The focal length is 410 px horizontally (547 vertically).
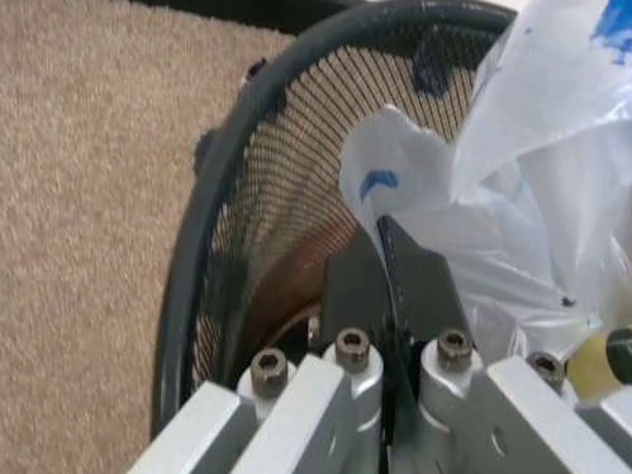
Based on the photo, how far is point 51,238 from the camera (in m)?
0.354

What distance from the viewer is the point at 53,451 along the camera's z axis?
1.001 feet

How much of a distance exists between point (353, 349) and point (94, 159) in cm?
36.6

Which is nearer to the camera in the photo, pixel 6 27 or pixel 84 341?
pixel 84 341

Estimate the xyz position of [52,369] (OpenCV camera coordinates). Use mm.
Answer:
(-199, 75, 322)

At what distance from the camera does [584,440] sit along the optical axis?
6.0cm

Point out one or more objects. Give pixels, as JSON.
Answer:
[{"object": "bag", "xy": [446, 214]}]

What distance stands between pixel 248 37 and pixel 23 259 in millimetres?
268

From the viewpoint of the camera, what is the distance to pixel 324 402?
0.075 m

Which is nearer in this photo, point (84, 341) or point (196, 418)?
point (196, 418)

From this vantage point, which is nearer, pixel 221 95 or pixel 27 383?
pixel 27 383

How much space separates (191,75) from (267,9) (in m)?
0.098

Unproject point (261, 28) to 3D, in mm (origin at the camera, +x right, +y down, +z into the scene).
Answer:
(-60, -175, 468)

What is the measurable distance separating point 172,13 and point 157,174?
0.145 m

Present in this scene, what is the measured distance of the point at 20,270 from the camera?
34.1cm

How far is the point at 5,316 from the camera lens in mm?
327

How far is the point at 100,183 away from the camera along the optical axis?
378 mm

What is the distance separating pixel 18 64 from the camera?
1.301ft
